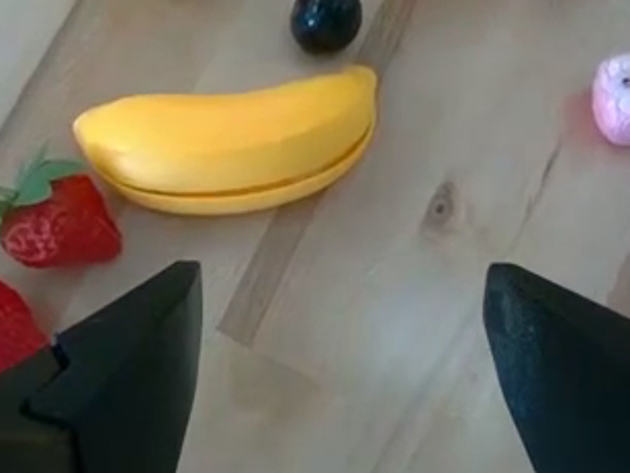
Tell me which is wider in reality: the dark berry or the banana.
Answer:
banana
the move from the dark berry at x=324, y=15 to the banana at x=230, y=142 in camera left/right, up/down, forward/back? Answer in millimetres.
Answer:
left 28, down 42 and back 25
